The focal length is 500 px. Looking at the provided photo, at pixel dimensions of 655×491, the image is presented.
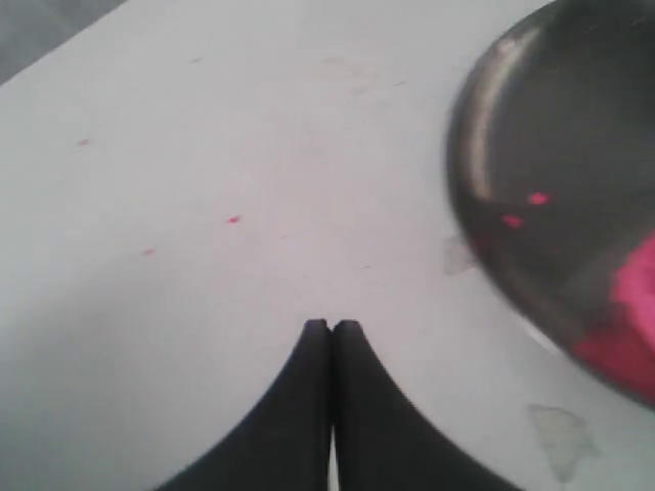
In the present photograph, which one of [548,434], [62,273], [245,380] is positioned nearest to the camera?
[548,434]

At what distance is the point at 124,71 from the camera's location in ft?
1.408

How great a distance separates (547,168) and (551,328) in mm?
91

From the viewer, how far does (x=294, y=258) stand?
0.297m

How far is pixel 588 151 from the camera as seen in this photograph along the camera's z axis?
0.273 meters

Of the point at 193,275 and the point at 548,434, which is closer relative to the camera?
the point at 548,434

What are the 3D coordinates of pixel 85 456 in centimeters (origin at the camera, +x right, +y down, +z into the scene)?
(-13.3, 13.0, 28.2)

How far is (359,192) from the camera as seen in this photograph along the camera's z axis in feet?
1.002

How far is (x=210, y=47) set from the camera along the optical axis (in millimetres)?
410

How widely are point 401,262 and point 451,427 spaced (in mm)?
86

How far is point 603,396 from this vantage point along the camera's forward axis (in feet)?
0.724

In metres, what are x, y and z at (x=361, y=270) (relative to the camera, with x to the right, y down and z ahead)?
(0.020, 0.027, 0.281)

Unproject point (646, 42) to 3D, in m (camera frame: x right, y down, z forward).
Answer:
(0.186, -0.105, 0.296)

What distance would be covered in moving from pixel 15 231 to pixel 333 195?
247 mm

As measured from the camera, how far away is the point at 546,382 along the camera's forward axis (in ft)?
0.754

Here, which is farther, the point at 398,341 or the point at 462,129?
the point at 462,129

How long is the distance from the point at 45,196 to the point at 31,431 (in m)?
0.172

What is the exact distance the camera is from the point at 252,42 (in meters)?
0.399

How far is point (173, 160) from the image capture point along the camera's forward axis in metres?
0.364

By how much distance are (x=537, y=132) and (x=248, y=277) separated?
0.612ft

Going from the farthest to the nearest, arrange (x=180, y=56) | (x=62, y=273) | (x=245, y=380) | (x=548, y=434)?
(x=180, y=56) → (x=62, y=273) → (x=245, y=380) → (x=548, y=434)

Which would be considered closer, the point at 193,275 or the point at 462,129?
the point at 462,129

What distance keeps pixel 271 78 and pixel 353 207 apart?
134 millimetres
